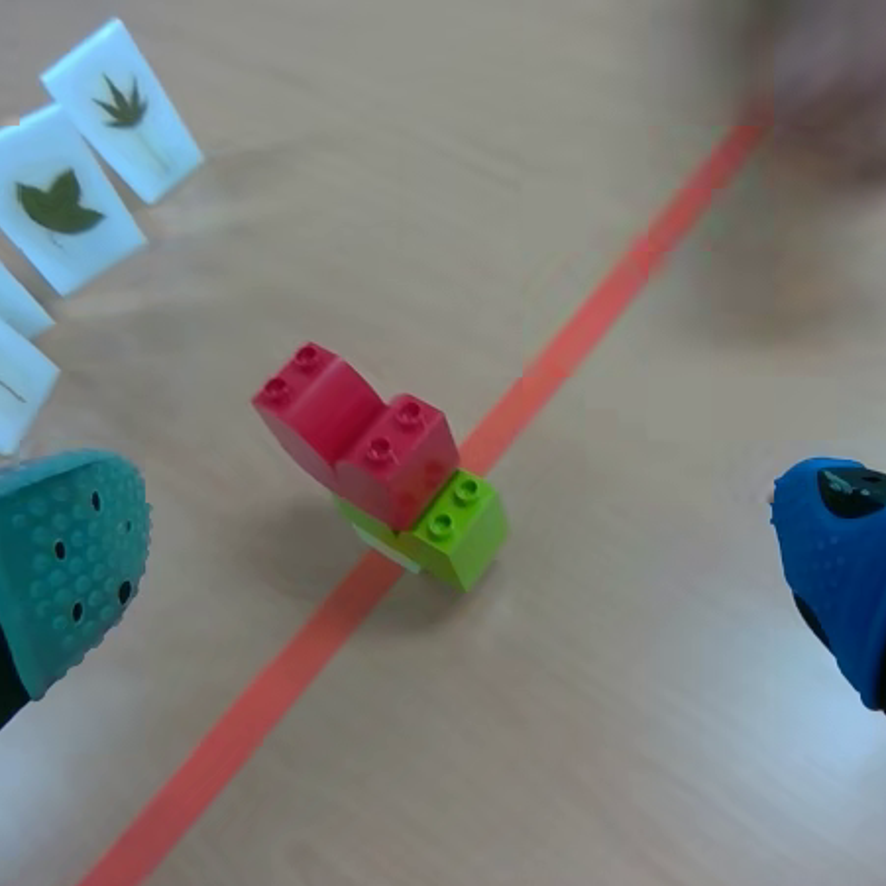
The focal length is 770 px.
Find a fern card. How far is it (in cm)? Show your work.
Pixel: (32, 171)
Edges: (3, 227), (99, 165)
Apparent size = √((99 - 3)² + (227 - 165)²) = 114 px
Physical size ≈ 6.0 cm
Depth = focal length · physical size / apparent size = 770 · 6.0 / 114 = 40.5 cm
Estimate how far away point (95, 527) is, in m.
0.098
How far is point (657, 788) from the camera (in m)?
0.287
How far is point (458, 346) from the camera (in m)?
0.401
